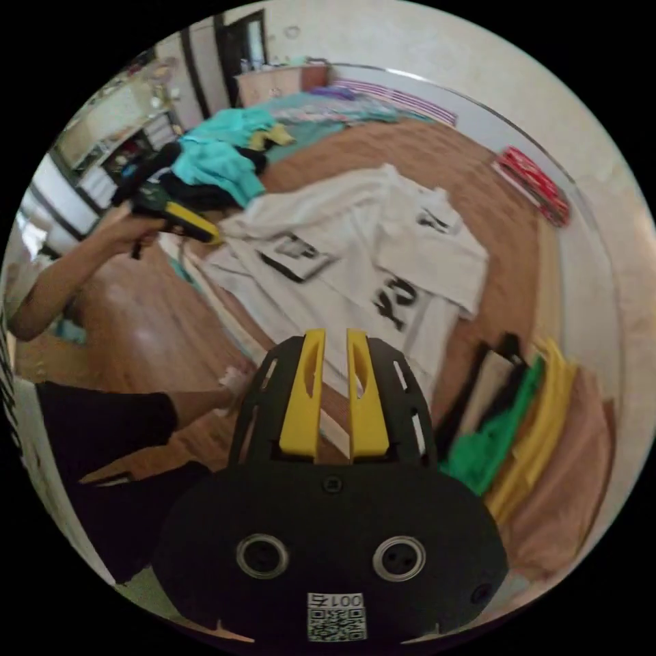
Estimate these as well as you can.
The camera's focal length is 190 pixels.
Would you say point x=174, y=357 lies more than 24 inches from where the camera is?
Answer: yes
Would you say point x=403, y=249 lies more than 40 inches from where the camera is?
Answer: no
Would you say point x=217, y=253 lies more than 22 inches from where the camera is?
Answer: no
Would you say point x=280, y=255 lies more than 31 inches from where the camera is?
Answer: no
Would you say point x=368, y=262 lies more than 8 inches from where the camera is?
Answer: yes
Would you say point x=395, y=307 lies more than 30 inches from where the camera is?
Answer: no
